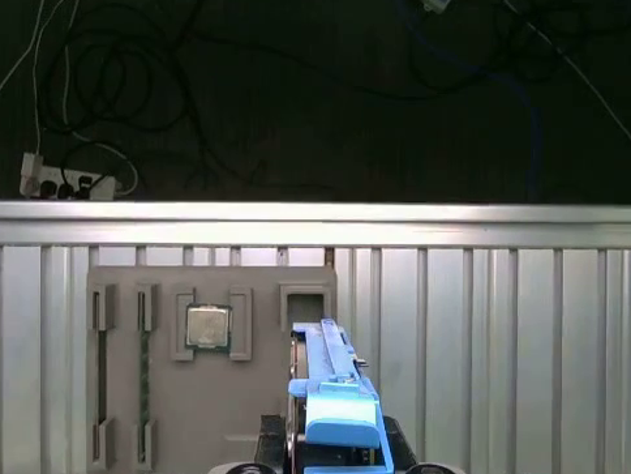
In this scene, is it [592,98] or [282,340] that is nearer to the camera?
[282,340]

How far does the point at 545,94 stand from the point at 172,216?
3.805 ft

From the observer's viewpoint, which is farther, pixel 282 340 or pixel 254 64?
pixel 254 64

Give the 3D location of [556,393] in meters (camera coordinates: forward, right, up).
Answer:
(0.449, 0.208, -0.135)

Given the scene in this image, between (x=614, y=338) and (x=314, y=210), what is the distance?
284 mm

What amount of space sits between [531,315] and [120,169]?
105.4 centimetres

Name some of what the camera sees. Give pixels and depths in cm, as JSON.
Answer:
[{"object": "slatted table", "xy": [536, 364], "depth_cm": 44.8}, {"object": "processor chip", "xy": [207, 328], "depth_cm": 41.2}, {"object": "pocket", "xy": [304, 306], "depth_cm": 42.8}, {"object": "grey fixture tray", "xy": [211, 421], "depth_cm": 42.3}, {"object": "disk", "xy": [334, 406], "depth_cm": 12.9}]

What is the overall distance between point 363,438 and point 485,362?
1.160ft

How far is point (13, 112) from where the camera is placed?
1.221m

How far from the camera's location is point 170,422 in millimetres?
420

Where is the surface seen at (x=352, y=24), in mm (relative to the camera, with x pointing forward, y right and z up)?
(1259, 90, 519)

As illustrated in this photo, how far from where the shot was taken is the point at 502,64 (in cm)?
128.7

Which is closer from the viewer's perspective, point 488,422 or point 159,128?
point 488,422

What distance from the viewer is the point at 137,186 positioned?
4.067 ft

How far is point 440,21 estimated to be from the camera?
50.10 inches

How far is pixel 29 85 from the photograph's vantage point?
1223mm

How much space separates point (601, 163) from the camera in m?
1.308

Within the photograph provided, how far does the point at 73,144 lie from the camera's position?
1.229 m
